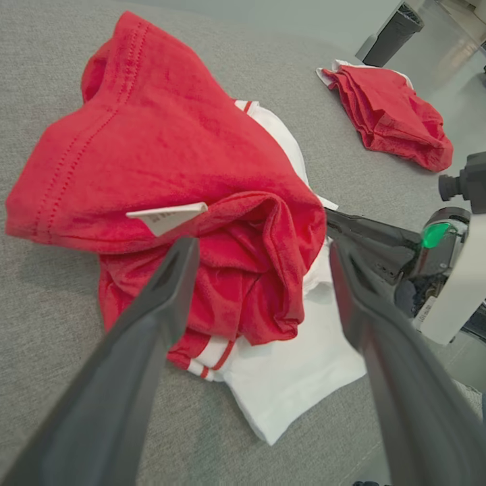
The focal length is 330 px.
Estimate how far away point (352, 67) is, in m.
0.428
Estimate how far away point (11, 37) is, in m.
0.229
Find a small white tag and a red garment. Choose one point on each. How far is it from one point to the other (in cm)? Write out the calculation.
Small white tag: at (165, 218), depth ~ 13.8 cm
Red garment: at (159, 147), depth ~ 14.6 cm
Difference across the image ~ 3.2 cm
Depth difference = 14.6 - 13.8 = 0.8 cm
Distance = sqrt(difference across the image**2 + depth difference**2) = sqrt(3.2**2 + 0.8**2) = 3.3 cm
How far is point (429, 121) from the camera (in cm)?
44.9
